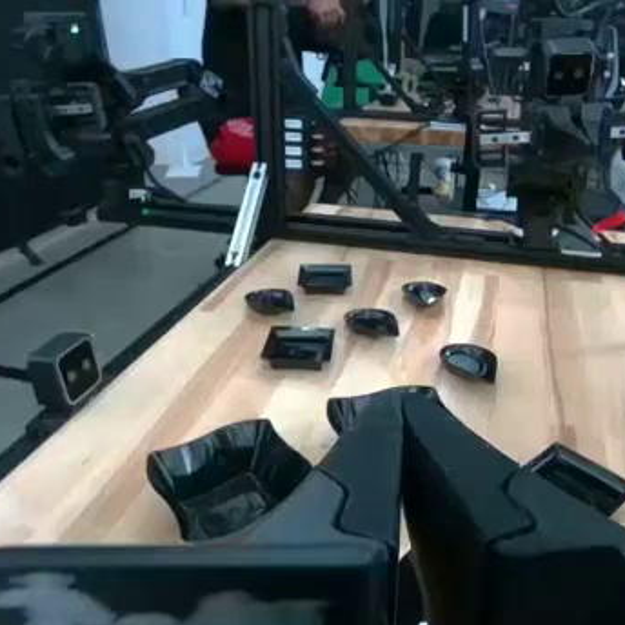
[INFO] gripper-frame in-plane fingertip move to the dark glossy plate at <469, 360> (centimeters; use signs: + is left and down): -9.2, 16.0
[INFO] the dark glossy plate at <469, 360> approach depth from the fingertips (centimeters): 39.2
